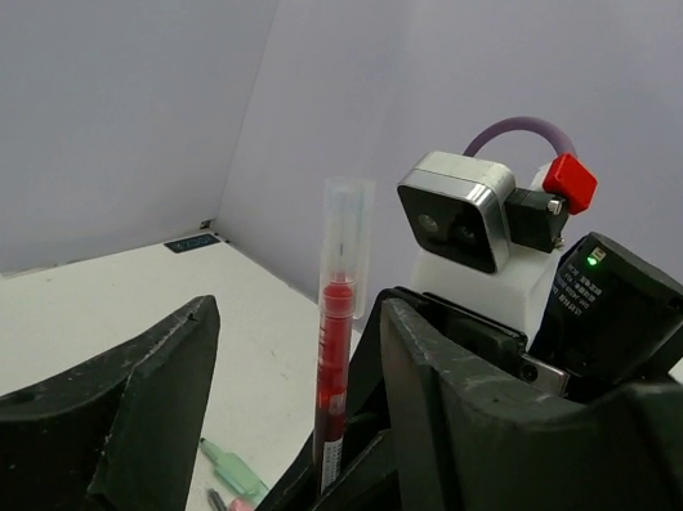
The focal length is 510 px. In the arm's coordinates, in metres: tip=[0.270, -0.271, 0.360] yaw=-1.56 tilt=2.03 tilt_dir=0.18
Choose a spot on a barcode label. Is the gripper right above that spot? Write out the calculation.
Barcode label: pixel (331, 452)
Where the gripper would land: (296, 308)
Offset right in the image ≈ 0.027 m
Offset up in the image ≈ -0.004 m
Image right, in the arm's axes = (cos(yaw), sin(yaw)) = (cos(-1.56), sin(-1.56)) = (0.011, -1.000)
Image up, in the arm's axes = (-sin(yaw), cos(yaw)) = (1.000, 0.011)
Move = offset right × image right + offset up × image up = 0.027 × (0.011, -1.000) + (-0.004) × (1.000, 0.011) = (-0.004, -0.027) m
Goal = tip + move = (0.270, -0.271) + (-0.004, -0.027) = (0.266, -0.298) m
Length of the move = √((-0.004)² + (-0.027)²) = 0.027 m
Lined up (within 0.02 m)? 0.027 ≥ 0.02, so no
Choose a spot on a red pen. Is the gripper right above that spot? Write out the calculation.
Red pen: pixel (348, 196)
Where the gripper would land: (296, 308)
Offset right in the image ≈ 0.004 m
Offset up in the image ≈ 0.004 m
Image right, in the arm's axes = (cos(yaw), sin(yaw)) = (cos(-1.56), sin(-1.56)) = (0.011, -1.000)
Image up, in the arm's axes = (-sin(yaw), cos(yaw)) = (1.000, 0.011)
Move = offset right × image right + offset up × image up = 0.004 × (0.011, -1.000) + 0.004 × (1.000, 0.011) = (0.004, -0.004) m
Goal = tip + move = (0.270, -0.271) + (0.004, -0.004) = (0.274, -0.275) m
Length of the move = √(0.004² + (-0.004)²) = 0.006 m
Lined up (within 0.02 m)? 0.006 < 0.02, so yes
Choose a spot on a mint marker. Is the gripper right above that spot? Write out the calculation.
Mint marker: pixel (237, 475)
Where the gripper would land: (296, 308)
Offset right in the image ≈ 0.032 m, ignoring height (the point only appears left of the landing spot because of the viewpoint)
Offset up in the image ≈ 0.233 m, ignoring height (the point only appears below the landing spot because of the viewpoint)
Image right, in the arm's axes = (cos(yaw), sin(yaw)) = (cos(-1.56), sin(-1.56)) = (0.011, -1.000)
Image up, in the arm's axes = (-sin(yaw), cos(yaw)) = (1.000, 0.011)
Move = offset right × image right + offset up × image up = 0.032 × (0.011, -1.000) + 0.233 × (1.000, 0.011) = (0.233, -0.029) m
Goal = tip + move = (0.270, -0.271) + (0.233, -0.029) = (0.503, -0.300) m
Length of the move = √(0.233² + (-0.029)²) = 0.235 m
Lined up (within 0.02 m)? 0.235 ≥ 0.02, so no
